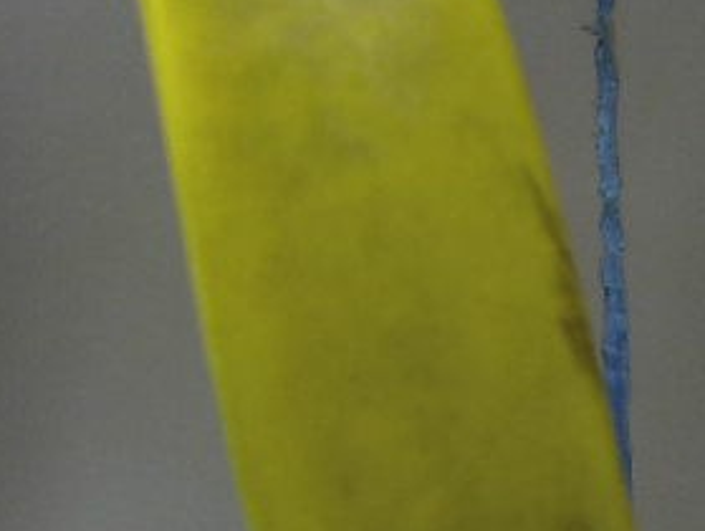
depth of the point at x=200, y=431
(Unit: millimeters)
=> 505 mm
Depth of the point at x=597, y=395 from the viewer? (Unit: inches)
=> 5.3 in
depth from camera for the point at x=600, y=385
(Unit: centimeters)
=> 13.6 cm
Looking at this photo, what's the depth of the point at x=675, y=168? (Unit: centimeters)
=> 39.8 cm
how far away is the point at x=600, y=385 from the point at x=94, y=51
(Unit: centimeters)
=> 42.3 cm
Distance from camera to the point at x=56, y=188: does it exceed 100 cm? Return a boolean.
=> False
